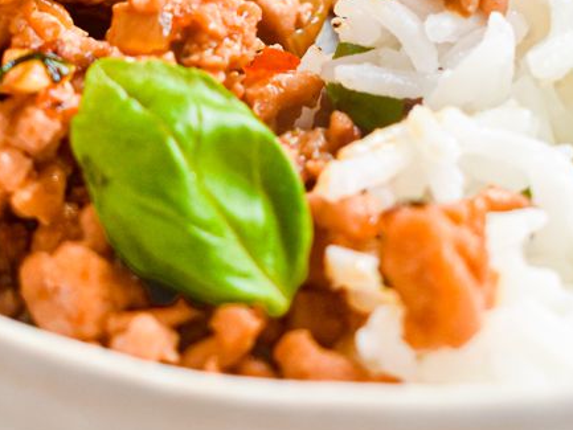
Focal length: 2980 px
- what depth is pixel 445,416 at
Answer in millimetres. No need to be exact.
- around 269 mm
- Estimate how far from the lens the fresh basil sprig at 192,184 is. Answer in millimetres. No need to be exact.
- around 302 mm
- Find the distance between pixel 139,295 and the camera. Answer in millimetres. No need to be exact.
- around 308 mm
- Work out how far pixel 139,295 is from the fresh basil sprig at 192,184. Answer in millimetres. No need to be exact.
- around 14 mm
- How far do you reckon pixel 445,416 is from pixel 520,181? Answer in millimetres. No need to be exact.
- around 53 mm
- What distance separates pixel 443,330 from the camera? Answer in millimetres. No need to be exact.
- around 294 mm
